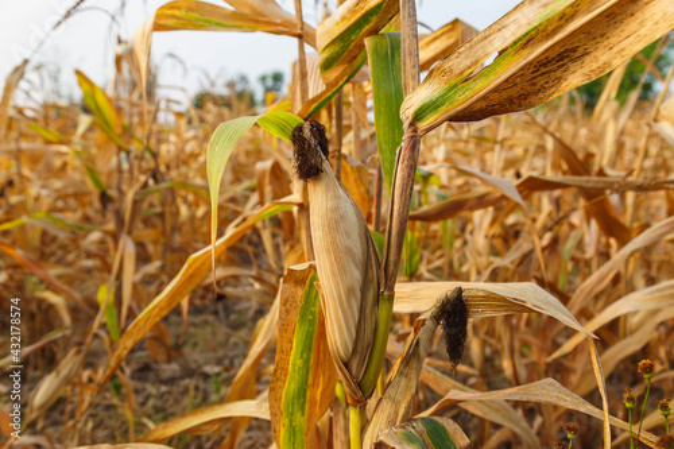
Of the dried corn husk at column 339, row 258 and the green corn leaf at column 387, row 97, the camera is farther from the green corn leaf.
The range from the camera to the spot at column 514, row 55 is 45.6 cm.
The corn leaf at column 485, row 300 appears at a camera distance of 52.9 cm.
